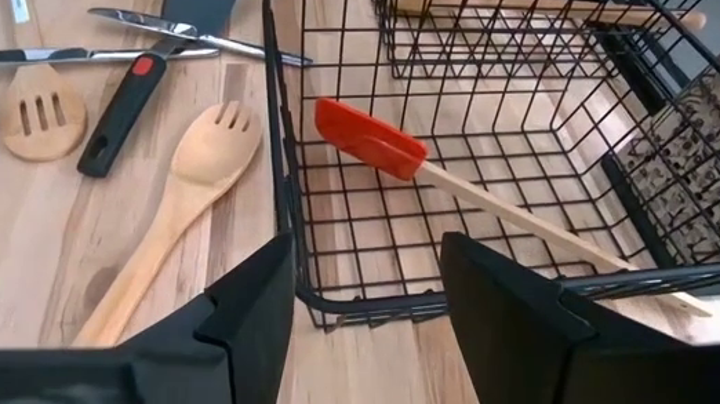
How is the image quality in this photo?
The scene is brightly lit and clear enough to make out the objects, though the image is a little soft.
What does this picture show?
A dark gripper is above a wooden surface with a black wire basket holding a red-headed spatula, while wooden utensils, a black-handled utensil and metal cutlery lie to the left.
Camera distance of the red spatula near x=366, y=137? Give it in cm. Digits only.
31.1
